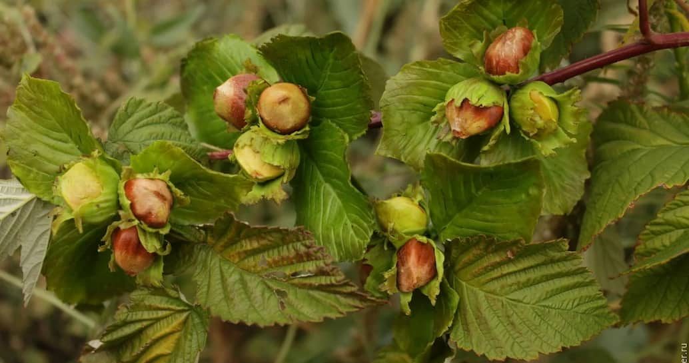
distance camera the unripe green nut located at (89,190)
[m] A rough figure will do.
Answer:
The camera is 0.34 meters from the unripe green nut located at (89,190).
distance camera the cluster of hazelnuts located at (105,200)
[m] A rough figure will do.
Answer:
The camera is 0.34 meters from the cluster of hazelnuts located at (105,200).
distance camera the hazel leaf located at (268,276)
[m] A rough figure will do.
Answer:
The camera is 0.36 meters from the hazel leaf located at (268,276).
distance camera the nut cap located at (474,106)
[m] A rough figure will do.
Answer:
The camera is 0.34 meters from the nut cap located at (474,106).
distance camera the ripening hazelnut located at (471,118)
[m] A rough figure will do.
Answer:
The camera is 0.34 meters from the ripening hazelnut located at (471,118).
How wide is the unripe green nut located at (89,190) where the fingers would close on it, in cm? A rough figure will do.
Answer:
Probably around 2 centimeters.
